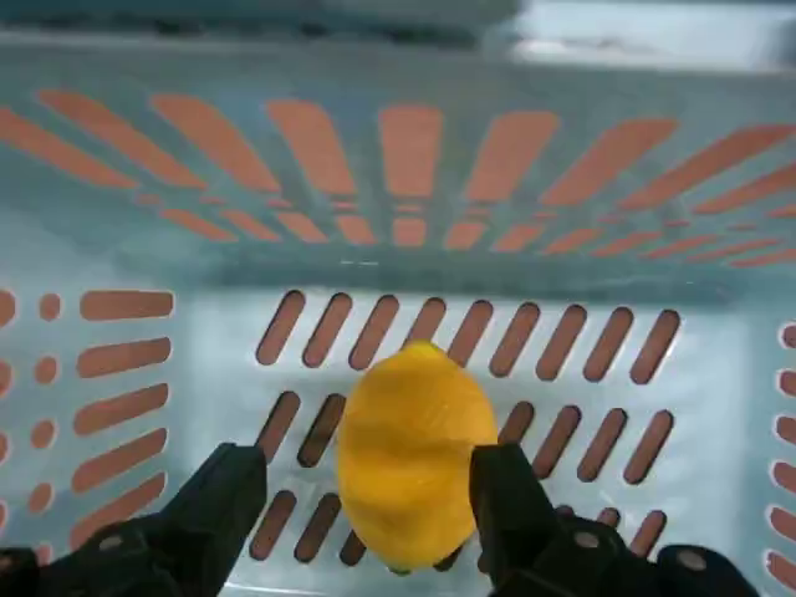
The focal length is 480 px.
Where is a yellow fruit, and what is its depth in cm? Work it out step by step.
Position in the image: (411, 453)
Endpoints: (384, 562), (439, 350)
Span in the image = sqrt((439 - 384)^2 + (562 - 350)^2) = 219 px
Physical span: about 8.2 cm
Depth = focal length * physical span / span in the image = 480 * 8.2 / 219 = 18.0 cm
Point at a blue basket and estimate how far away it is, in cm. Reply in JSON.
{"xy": [498, 311], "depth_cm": 22.4}
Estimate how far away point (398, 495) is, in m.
0.168
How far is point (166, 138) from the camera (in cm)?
9.2
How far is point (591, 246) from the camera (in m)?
0.179
